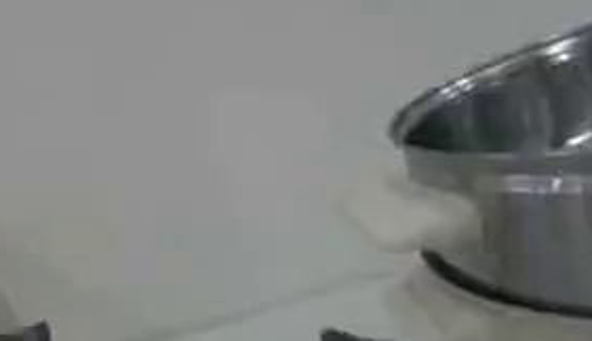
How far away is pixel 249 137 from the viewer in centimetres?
73.4

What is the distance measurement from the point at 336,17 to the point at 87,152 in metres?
0.295

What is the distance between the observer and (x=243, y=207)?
2.454 ft

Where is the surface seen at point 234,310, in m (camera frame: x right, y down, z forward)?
(-0.069, 0.154, 0.768)

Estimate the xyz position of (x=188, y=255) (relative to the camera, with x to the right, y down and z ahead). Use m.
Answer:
(-0.119, 0.093, 0.756)

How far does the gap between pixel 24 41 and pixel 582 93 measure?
1.712 ft

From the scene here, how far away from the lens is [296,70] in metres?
0.723

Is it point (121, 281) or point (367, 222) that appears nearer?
point (367, 222)

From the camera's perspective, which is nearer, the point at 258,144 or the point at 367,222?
the point at 367,222

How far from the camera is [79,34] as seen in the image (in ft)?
2.315

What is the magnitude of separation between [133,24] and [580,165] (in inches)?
20.45

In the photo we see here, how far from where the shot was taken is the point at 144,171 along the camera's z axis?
0.736 metres

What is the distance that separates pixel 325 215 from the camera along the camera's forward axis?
0.752 m

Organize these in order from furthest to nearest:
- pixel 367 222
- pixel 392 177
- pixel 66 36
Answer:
pixel 66 36, pixel 392 177, pixel 367 222

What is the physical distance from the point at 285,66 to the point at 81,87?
0.217 m

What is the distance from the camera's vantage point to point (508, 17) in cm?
71.8

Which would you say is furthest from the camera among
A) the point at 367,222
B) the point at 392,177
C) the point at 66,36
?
the point at 66,36

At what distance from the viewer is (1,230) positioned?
742 mm

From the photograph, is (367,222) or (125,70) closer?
(367,222)

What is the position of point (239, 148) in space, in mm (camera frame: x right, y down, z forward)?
(-62, -23, 736)

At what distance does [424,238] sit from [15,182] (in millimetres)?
535

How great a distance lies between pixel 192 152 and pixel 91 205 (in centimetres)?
12.8

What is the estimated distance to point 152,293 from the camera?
76.3 centimetres
